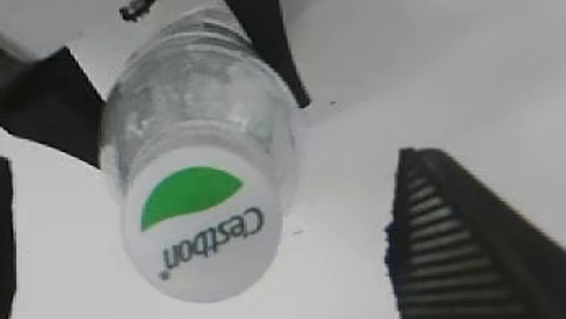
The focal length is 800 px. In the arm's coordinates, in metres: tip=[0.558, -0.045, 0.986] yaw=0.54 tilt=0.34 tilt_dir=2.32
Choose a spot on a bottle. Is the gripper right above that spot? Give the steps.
Bottle: at (200, 141)
Spot straight below the gripper: (216, 169)
Gap right in the picture ≈ -0.003 m
Gap up in the picture ≈ 0.004 m
Picture right, in the arm's axes = (cos(yaw), sin(yaw)) = (cos(0.54), sin(0.54)) = (0.858, 0.514)
Picture up, in the arm's axes = (-sin(yaw), cos(yaw)) = (-0.514, 0.858)
Move = gap right × picture right + gap up × picture up = -0.003 × (0.858, 0.514) + 0.004 × (-0.514, 0.858) = (-0.005, 0.002) m
Goal = tip + move = (0.558, -0.045) + (-0.005, 0.002) = (0.553, -0.043) m
Distance to move = √((-0.005)² + 0.002²) = 0.005 m
Lined up (within 0.02 m)? 0.005 < 0.02, so yes
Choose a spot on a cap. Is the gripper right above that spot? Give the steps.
Cap: at (203, 210)
Spot straight below the gripper: (216, 169)
Gap right in the picture ≈ -0.003 m
Gap up in the picture ≈ -0.007 m
Picture right, in the arm's axes = (cos(yaw), sin(yaw)) = (cos(0.54), sin(0.54)) = (0.858, 0.514)
Picture up, in the arm's axes = (-sin(yaw), cos(yaw)) = (-0.514, 0.858)
Move = gap right × picture right + gap up × picture up = -0.003 × (0.858, 0.514) + (-0.007) × (-0.514, 0.858) = (0.001, -0.008) m
Goal = tip + move = (0.558, -0.045) + (0.001, -0.008) = (0.559, -0.053) m
Distance to move = √(0.001² + (-0.008)²) = 0.008 m
Lined up (within 0.02 m)? 0.008 < 0.02, so yes
